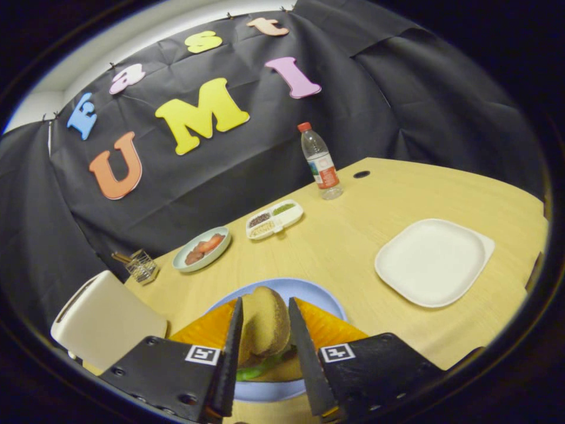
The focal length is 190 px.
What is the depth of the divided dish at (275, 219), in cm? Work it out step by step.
True size ≈ 16.6 cm
Opposite edges: (245, 233), (301, 207)
Size in pixels = √((301 − 245)² + (233 − 207)²) = 62 px
Distance = focal length × true size / size in pixels = 190 × 16.6 / 62 = 50.9 cm
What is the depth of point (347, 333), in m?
0.08
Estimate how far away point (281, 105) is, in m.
0.67
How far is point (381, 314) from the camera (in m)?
0.16
